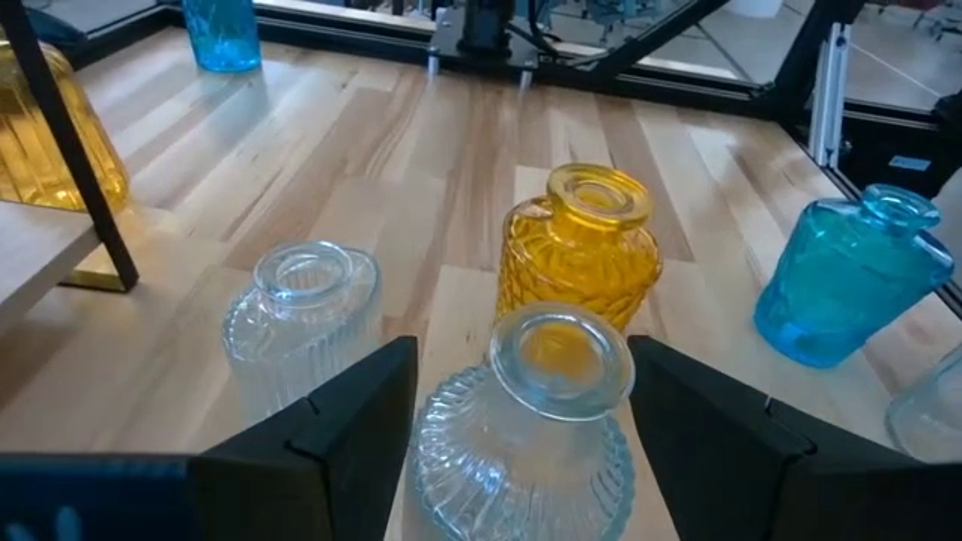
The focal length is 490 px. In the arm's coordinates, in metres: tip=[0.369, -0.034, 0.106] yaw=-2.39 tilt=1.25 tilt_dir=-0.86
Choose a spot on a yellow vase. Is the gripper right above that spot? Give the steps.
Yellow vase: at (35, 173)
Where the gripper would land: (529, 359)
Error right in the image ~ -0.253 m
Error up in the image ~ 0.170 m
Image right, in the arm's axes = (cos(yaw), sin(yaw)) = (cos(-2.39), sin(-2.39)) = (-0.731, -0.683)
Image up, in the arm's axes = (-sin(yaw), cos(yaw)) = (0.683, -0.731)
Move = error right * image right + error up * image up = -0.253 * (-0.731, -0.683) + 0.170 * (0.683, -0.731) = (0.301, 0.049) m
New position = tip + move = (0.369, -0.034) + (0.301, 0.049) = (0.670, 0.015) m
Distance to move = sqrt(0.301**2 + 0.049**2) = 0.305 m
Lined up (within 0.02 m)? 0.305 >= 0.02, so no
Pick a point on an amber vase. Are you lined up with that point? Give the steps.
Amber vase: at (579, 248)
Where the gripper would land: (529, 359)
Error right in the image ~ 0.032 m
Error up in the image ~ 0.090 m
Image right, in the arm's axes = (cos(yaw), sin(yaw)) = (cos(-2.39), sin(-2.39)) = (-0.731, -0.683)
Image up, in the arm's axes = (-sin(yaw), cos(yaw)) = (0.683, -0.731)
Move = error right * image right + error up * image up = 0.032 * (-0.731, -0.683) + 0.090 * (0.683, -0.731) = (0.038, -0.088) m
New position = tip + move = (0.369, -0.034) + (0.038, -0.088) = (0.407, -0.122) m
Distance to move = sqrt(0.038**2 + (-0.088)**2) = 0.096 m
Lined up (within 0.02 m)? 0.096 >= 0.02, so no
